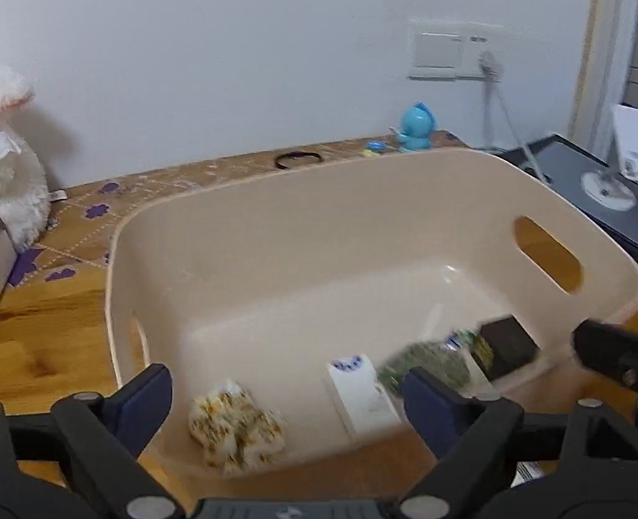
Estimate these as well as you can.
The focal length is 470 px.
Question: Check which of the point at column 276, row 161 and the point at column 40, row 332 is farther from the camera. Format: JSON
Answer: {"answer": "point at column 276, row 161"}

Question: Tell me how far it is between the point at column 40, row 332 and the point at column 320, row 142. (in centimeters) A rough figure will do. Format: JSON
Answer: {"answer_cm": 45}

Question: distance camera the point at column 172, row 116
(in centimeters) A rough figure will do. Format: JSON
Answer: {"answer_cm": 55}

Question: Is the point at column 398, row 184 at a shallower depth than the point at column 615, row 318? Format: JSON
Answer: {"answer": false}

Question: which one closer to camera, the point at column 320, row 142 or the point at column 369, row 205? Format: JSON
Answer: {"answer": "point at column 369, row 205"}

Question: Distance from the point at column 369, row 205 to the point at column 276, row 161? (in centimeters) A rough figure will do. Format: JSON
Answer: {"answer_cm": 26}

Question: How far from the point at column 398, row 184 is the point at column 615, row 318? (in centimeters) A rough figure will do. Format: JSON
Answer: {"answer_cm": 20}

